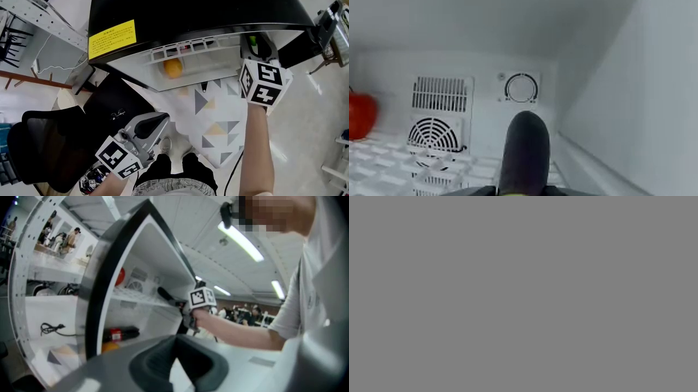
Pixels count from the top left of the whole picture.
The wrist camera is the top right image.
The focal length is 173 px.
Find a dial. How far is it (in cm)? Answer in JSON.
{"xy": [522, 88], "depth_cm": 23.9}
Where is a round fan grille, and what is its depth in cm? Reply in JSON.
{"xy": [436, 137], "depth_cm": 23.0}
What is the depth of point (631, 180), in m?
0.07
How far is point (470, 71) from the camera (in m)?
0.24
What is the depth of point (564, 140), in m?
0.18
